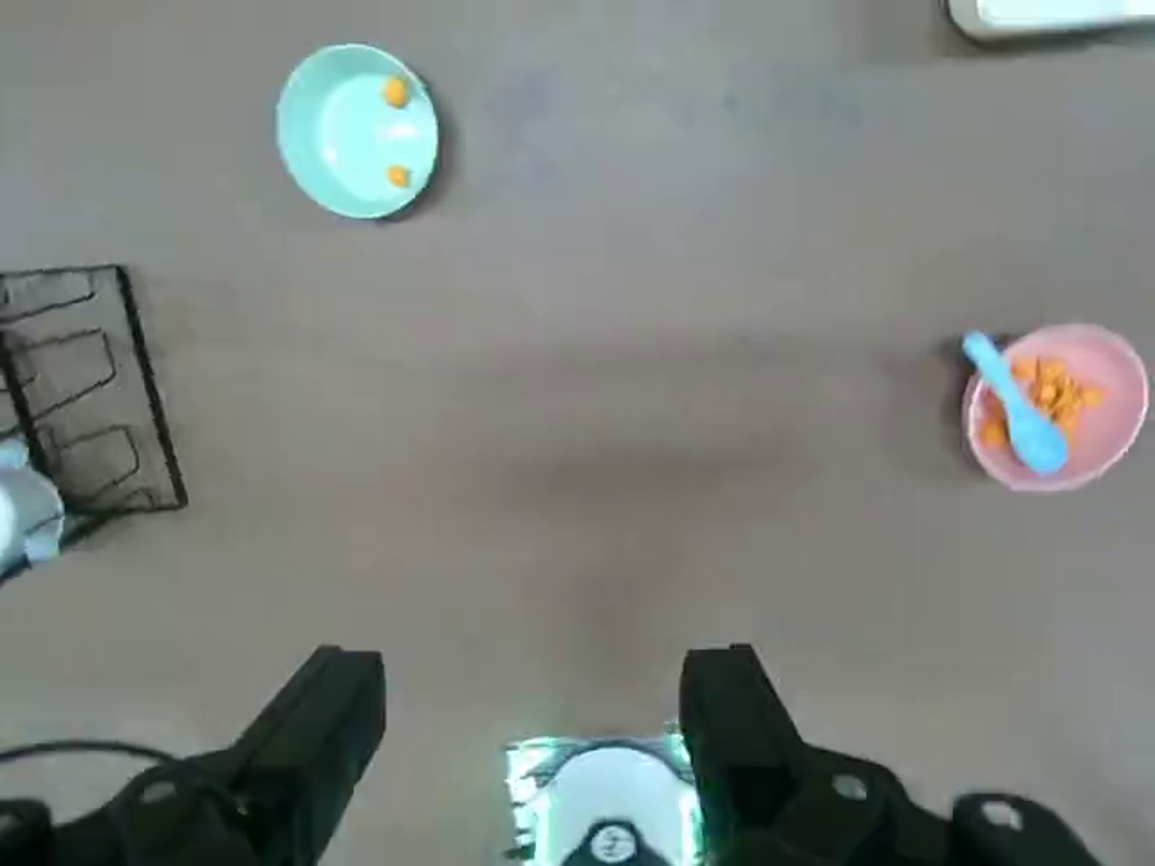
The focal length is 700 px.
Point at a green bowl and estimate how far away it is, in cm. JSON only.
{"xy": [343, 136], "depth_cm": 55.2}
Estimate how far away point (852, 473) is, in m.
0.631
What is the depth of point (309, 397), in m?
0.627
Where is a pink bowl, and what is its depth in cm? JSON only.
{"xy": [1101, 359], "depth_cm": 55.7}
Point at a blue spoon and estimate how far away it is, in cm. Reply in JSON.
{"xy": [1036, 441], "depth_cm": 57.2}
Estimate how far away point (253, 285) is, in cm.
59.7
